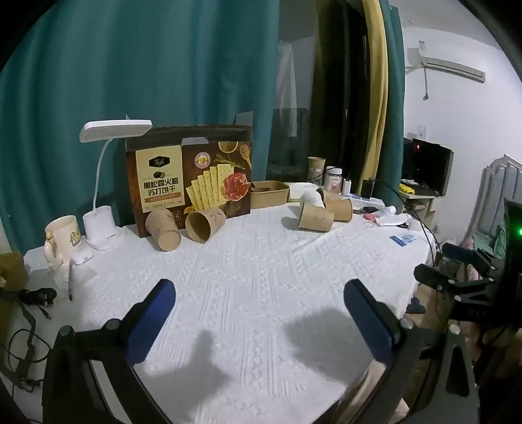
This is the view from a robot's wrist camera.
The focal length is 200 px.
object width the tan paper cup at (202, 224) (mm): 98
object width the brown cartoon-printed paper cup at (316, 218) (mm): 62
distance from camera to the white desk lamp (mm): 395
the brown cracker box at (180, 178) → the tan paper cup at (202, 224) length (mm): 125
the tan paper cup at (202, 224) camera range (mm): 478
